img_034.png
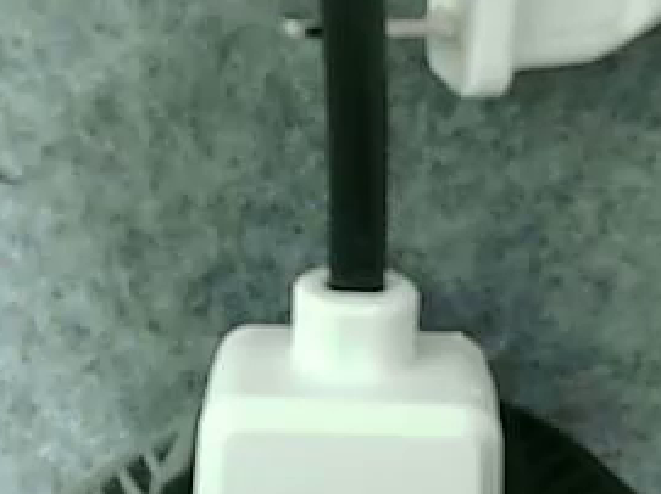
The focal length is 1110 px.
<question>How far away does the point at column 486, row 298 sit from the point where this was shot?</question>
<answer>approximately 10.9 centimetres</answer>
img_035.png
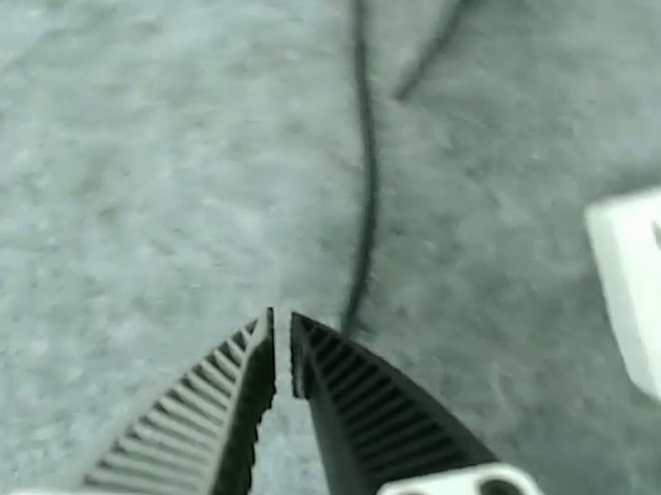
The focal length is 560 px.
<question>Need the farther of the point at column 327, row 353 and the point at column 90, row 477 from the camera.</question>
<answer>the point at column 327, row 353</answer>
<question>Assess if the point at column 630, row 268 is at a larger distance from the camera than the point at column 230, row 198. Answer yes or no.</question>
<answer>no</answer>
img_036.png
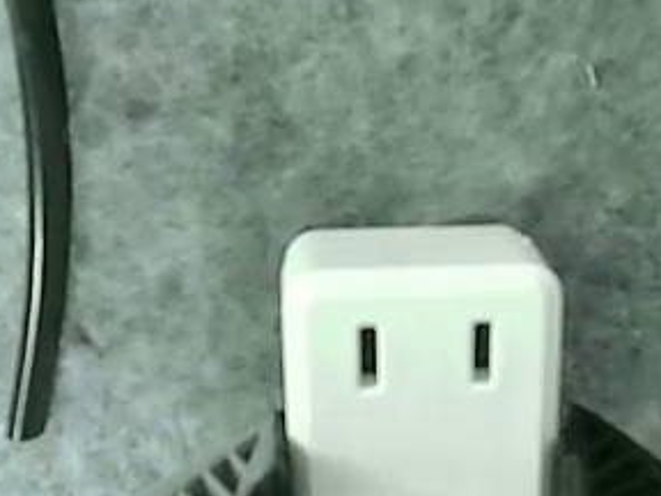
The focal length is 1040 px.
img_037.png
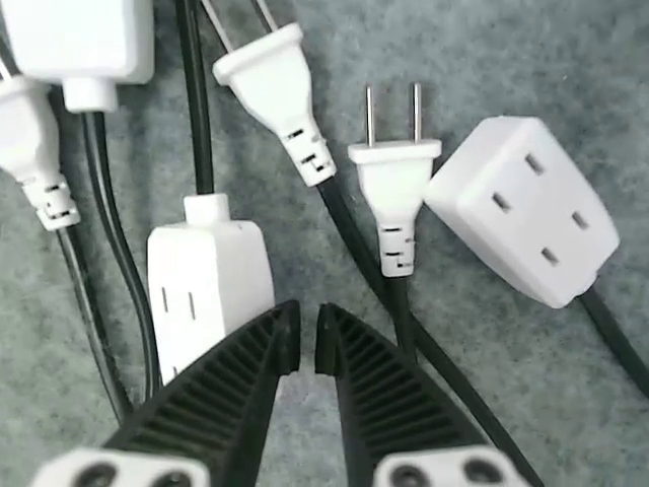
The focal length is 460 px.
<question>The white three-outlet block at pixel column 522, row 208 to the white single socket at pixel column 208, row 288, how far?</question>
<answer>approximately 8.2 centimetres</answer>
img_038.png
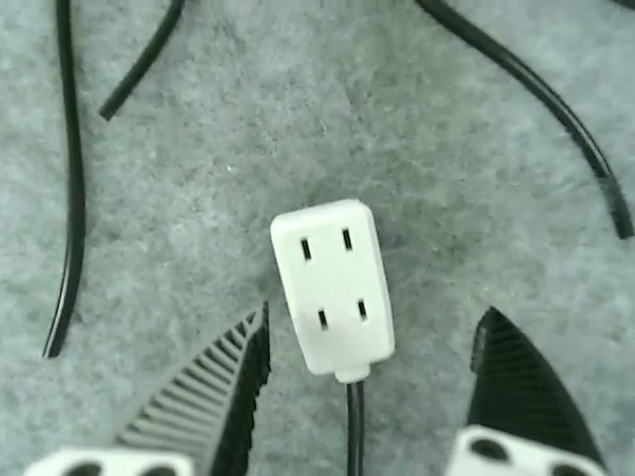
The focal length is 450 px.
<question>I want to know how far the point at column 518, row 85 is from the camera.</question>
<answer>approximately 13.6 centimetres</answer>
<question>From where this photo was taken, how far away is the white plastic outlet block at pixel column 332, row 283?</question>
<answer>approximately 12.1 centimetres</answer>
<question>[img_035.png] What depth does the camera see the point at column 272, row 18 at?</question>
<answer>approximately 15.2 centimetres</answer>
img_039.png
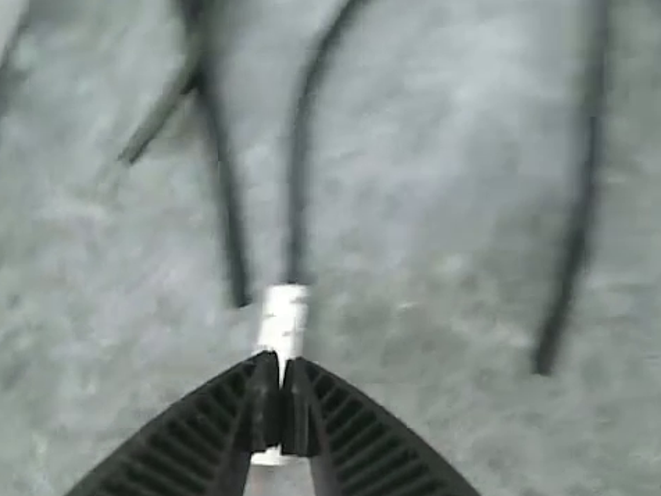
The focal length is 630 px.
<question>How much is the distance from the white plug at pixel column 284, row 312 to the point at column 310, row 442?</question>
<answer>approximately 5.0 centimetres</answer>
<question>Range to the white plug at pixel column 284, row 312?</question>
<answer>approximately 15.6 centimetres</answer>
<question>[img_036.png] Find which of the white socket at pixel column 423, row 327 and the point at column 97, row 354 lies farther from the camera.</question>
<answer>the point at column 97, row 354</answer>
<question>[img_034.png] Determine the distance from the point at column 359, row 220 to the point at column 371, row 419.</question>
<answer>approximately 1.7 centimetres</answer>
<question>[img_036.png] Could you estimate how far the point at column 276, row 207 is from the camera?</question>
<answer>approximately 11.6 centimetres</answer>
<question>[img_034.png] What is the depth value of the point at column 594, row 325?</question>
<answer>approximately 11.0 centimetres</answer>
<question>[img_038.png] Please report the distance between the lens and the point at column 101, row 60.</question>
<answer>approximately 12.7 centimetres</answer>
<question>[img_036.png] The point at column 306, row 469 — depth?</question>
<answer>approximately 10.6 centimetres</answer>
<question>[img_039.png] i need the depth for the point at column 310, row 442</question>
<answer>approximately 11.0 centimetres</answer>
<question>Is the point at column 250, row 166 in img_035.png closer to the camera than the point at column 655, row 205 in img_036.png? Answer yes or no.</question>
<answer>no</answer>
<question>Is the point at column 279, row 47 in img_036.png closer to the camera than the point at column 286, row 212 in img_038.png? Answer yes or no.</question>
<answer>yes</answer>
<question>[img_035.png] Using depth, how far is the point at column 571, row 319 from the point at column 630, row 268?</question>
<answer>approximately 2.1 centimetres</answer>
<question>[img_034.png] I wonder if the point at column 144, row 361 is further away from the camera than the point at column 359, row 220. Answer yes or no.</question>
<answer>yes</answer>
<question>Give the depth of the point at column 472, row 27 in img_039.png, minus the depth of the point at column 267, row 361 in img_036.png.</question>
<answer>2.9 centimetres</answer>
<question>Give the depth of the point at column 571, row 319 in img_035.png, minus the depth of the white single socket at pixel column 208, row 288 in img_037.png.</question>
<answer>2.5 centimetres</answer>
